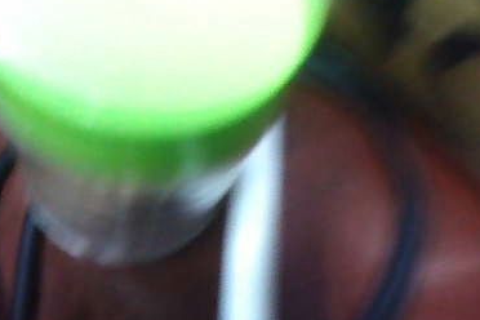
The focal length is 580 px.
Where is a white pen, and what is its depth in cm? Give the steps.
Location: (249, 290)
Edges: (220, 287), (278, 289)
Size in the image = sqrt((278 - 220)^2 + (289 - 287)^2) = 58 px
Real size ≈ 1.4 cm
Depth = focal length * real size / size in the image = 580 * 1.4 / 58 = 14.0 cm
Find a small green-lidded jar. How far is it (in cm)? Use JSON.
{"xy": [140, 8], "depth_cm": 7.7}
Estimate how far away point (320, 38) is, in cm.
17.4
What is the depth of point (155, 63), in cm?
7.4
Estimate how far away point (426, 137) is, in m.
0.167
